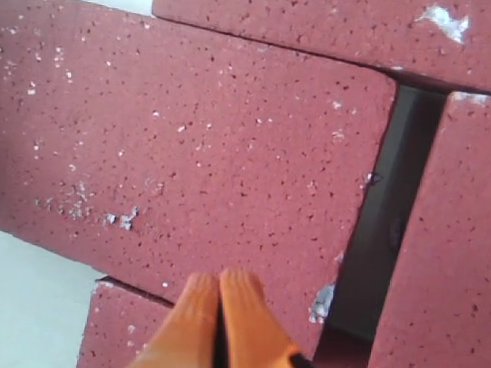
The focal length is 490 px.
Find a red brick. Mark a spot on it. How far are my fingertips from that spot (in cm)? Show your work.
Where the fingertips would meet: pixel (222, 308), depth ≈ 12.0 cm
Red brick: pixel (240, 144), depth ≈ 20.6 cm
Forward = object depth − fingertip depth = 20.6 − 12.0 = 8.6 cm
Right of the fingertips ≈ 0.7 cm
Down from the fingertips ≈ -4.6 cm
Distance = √(forward² + right² + down²) = √(8.6² + 0.7² + (-4.6)²) = 9.8 cm
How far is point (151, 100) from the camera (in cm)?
21.8
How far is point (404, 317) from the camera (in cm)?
18.8
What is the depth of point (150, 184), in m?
0.221
